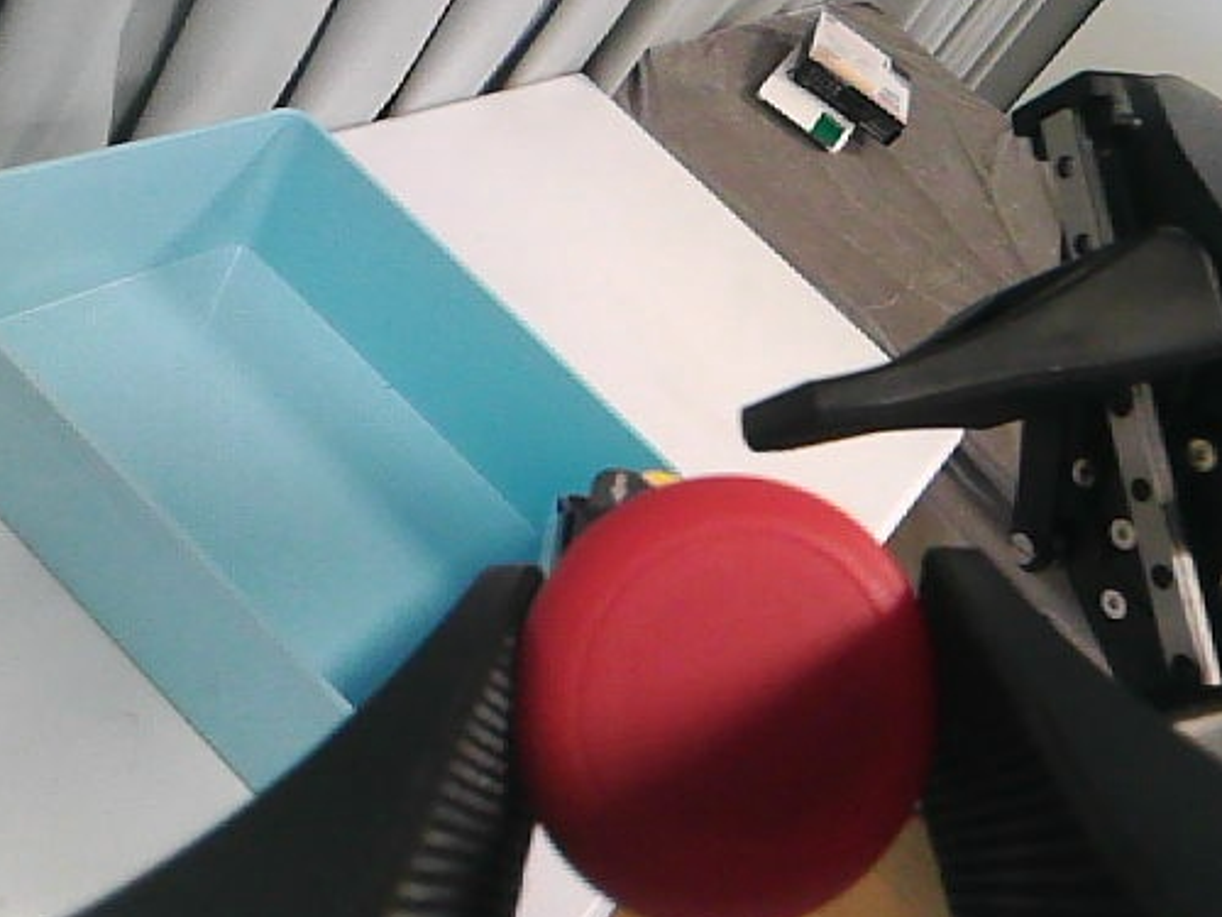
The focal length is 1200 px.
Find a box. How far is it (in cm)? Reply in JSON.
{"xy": [270, 426], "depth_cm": 64.4}
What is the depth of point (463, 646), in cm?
9.7
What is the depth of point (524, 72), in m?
1.058
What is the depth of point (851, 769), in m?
0.099
